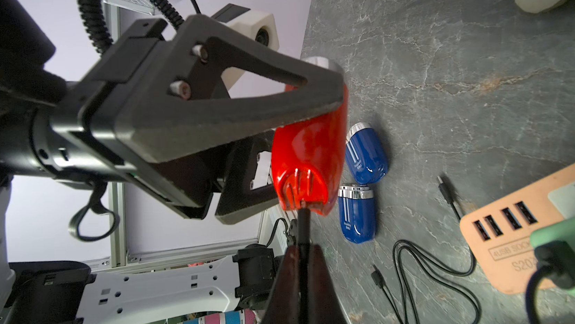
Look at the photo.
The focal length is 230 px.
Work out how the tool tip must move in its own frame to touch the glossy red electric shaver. Right: 0.3cm, up: 3.7cm, forward: 2.1cm
